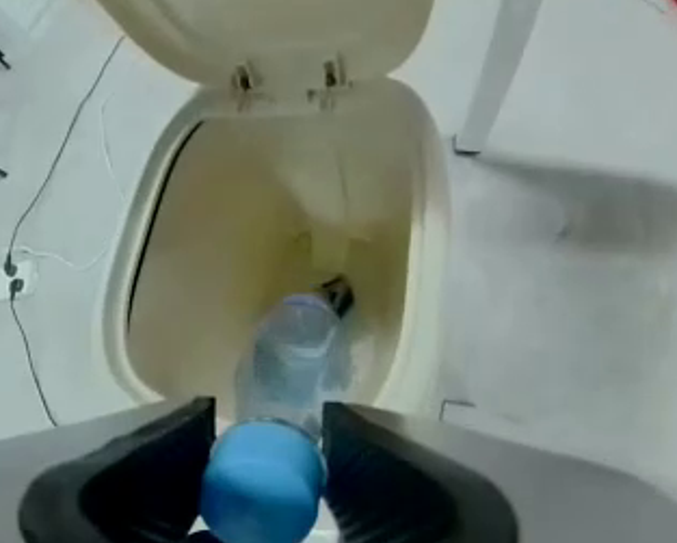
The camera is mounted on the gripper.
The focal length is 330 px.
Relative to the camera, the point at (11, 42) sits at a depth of 0.879 m.
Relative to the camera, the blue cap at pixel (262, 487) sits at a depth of 0.075 m.
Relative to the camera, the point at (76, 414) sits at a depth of 0.549 m.
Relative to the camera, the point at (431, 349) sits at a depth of 0.176 m.
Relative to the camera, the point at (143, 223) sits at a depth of 0.207 m.
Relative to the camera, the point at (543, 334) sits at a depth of 0.539 m.
